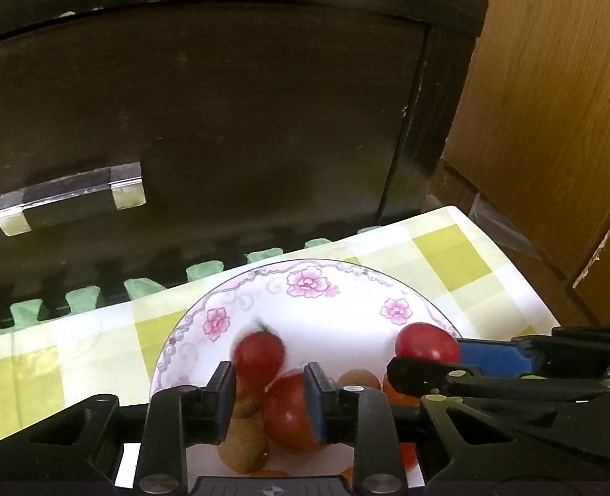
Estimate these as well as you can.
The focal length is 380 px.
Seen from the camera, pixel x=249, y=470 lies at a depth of 15 cm.
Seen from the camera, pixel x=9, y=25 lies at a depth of 11 cm.
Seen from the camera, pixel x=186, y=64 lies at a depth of 18 cm.
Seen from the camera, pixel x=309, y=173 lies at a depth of 26 cm.
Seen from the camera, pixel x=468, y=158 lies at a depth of 81 cm.
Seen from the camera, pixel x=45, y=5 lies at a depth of 12 cm.
